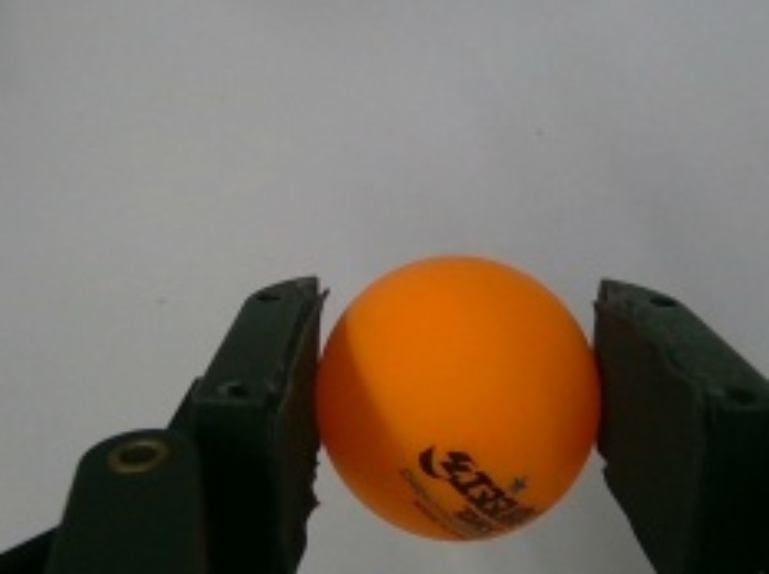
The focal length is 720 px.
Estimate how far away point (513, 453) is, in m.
0.080
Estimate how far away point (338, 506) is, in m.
0.184
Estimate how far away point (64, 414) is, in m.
0.202
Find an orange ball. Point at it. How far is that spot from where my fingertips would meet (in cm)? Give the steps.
Where the fingertips would meet: at (441, 335), depth ~ 11.2 cm
Orange ball: at (457, 367), depth ~ 8.1 cm
Ahead = object depth - fingertip depth = 8.1 - 11.2 = -3.1 cm
Right of the fingertips ~ -0.1 cm
Down from the fingertips ~ 0.1 cm
Total distance = sqrt(ahead**2 + right**2 + down**2) = sqrt((-3.1)**2 + (-0.1)**2 + 0.1**2) = 3.1 cm
